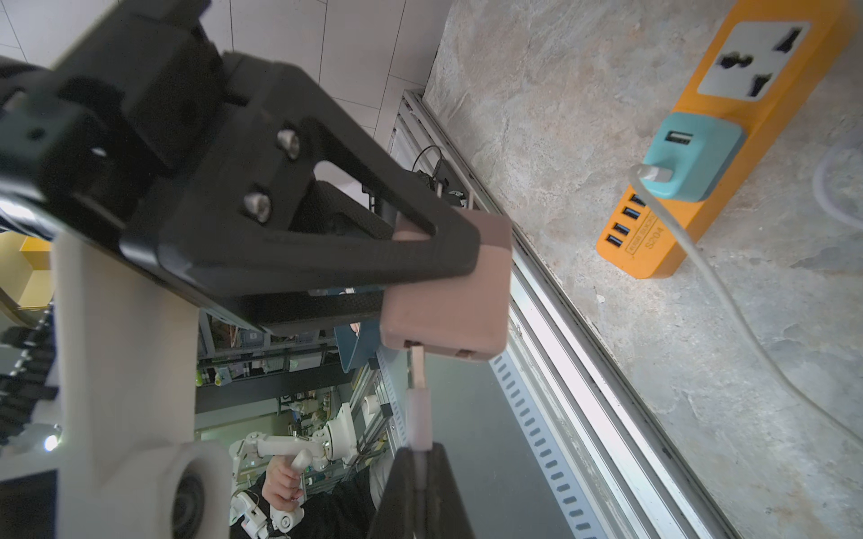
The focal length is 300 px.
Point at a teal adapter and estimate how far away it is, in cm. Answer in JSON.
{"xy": [691, 158], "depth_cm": 16.7}
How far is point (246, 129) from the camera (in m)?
0.083
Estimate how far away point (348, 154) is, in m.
0.099
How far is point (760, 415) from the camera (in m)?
0.197
